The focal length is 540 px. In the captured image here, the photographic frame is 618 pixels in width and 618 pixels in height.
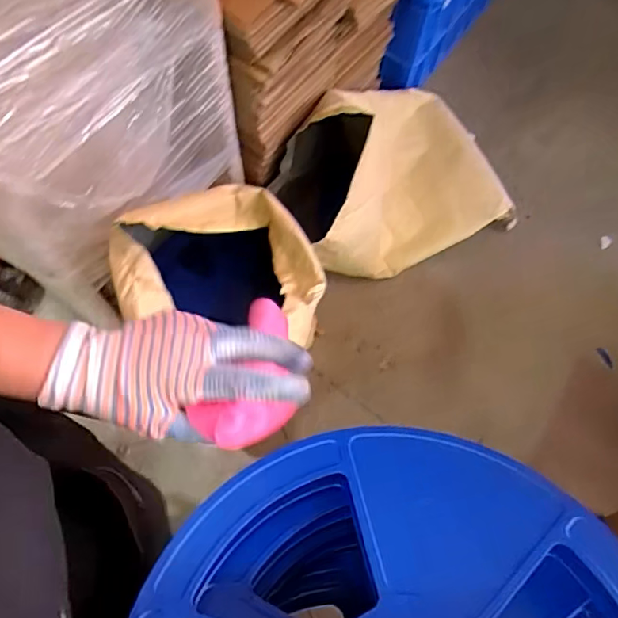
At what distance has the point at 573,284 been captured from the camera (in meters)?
1.37

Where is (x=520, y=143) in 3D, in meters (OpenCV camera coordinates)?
(0.571, -0.447, 1.453)

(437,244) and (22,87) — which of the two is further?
(437,244)

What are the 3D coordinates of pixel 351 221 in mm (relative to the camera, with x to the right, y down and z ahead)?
(90, -185, 1140)

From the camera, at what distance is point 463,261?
1.34m

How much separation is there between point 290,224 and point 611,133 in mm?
1072

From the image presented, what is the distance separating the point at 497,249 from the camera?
1.36m

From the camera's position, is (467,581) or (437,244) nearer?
(467,581)

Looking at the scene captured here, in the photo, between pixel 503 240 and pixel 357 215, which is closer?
pixel 357 215

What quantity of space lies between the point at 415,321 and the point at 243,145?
0.58 meters

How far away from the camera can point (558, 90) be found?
148.1 cm

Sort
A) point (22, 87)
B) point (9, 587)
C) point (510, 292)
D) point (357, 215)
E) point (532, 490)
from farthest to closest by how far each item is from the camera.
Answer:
point (510, 292) > point (357, 215) > point (22, 87) > point (532, 490) > point (9, 587)

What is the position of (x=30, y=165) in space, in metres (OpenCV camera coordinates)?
(-0.352, -0.182, 0.682)

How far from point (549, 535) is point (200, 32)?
799mm

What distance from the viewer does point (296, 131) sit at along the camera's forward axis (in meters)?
1.12

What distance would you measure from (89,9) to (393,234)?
35.20 inches

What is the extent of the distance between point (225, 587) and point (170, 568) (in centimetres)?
4.3

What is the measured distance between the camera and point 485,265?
1.33 metres

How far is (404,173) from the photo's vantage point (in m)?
1.38

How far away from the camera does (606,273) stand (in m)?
1.37

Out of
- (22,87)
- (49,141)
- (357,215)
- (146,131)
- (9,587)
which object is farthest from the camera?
(357,215)

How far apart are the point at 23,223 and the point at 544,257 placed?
1191 millimetres

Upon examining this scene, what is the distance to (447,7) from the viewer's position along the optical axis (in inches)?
51.29
